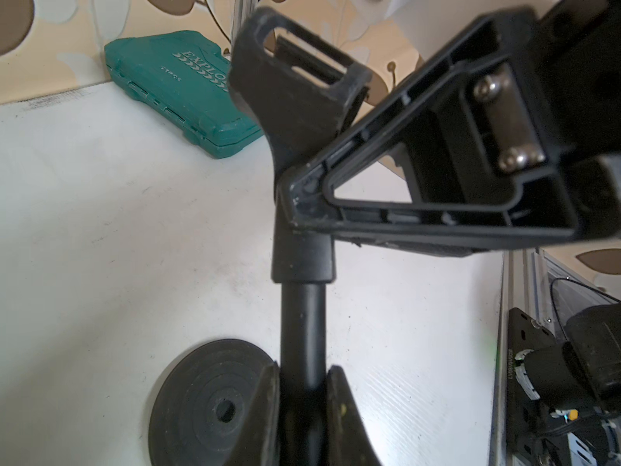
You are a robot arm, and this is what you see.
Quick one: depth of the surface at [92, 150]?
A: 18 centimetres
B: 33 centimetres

B

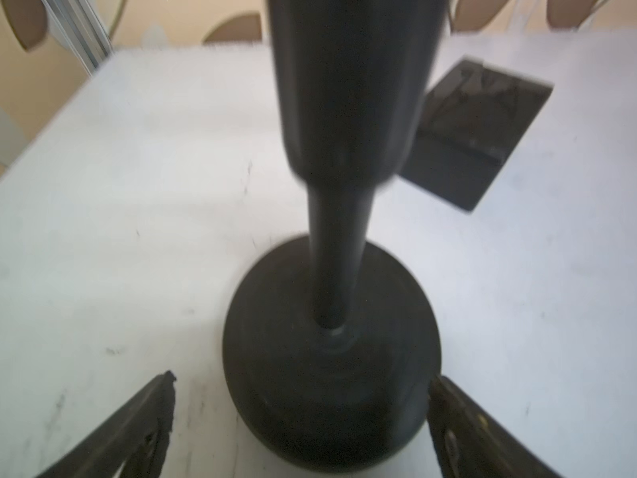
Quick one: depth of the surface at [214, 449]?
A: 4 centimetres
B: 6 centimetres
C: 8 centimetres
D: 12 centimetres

D

